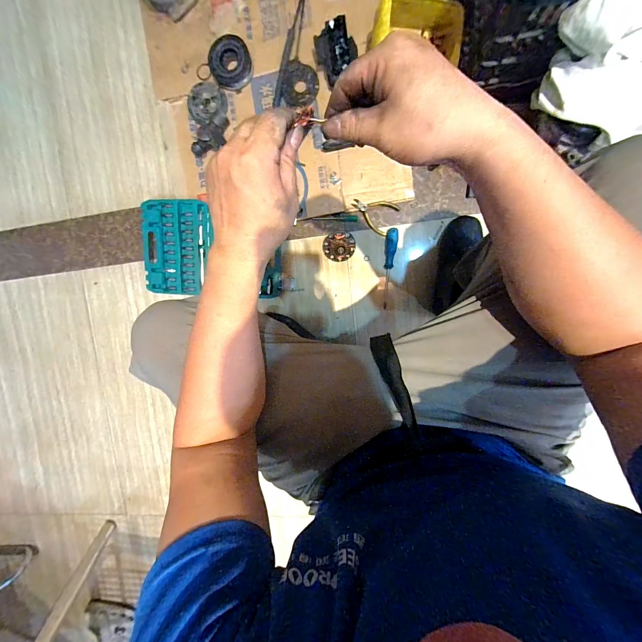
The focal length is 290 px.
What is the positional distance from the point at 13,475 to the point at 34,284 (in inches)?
26.99

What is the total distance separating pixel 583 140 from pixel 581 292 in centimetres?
48.7

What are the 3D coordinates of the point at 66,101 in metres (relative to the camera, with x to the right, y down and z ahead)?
(-0.742, -0.640, 0.844)

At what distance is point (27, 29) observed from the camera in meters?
0.85

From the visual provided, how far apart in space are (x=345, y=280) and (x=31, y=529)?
1.39 metres

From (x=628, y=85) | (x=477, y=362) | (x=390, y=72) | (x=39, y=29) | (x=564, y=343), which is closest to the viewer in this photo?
(x=390, y=72)

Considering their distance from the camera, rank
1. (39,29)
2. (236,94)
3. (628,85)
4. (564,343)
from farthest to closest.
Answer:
(39,29)
(236,94)
(628,85)
(564,343)

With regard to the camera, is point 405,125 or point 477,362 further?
point 477,362

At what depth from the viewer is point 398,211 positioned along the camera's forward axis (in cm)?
73.6

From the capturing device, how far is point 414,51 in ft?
0.62

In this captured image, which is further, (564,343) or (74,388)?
(74,388)

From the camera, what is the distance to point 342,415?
39.5 centimetres

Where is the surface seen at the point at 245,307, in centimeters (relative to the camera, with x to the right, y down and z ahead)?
(-7.3, -1.3, 27.8)

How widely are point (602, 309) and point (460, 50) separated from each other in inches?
26.33

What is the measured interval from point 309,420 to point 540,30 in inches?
28.97

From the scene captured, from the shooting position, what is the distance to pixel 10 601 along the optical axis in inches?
42.01

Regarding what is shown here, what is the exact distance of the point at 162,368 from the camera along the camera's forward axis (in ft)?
1.22

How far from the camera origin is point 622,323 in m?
0.22

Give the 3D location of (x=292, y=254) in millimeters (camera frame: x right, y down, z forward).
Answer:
(-77, -177, 774)

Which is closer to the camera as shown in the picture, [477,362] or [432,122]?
[432,122]

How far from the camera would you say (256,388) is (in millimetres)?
326

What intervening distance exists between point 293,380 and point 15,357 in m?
1.12

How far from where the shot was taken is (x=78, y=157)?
85.2cm
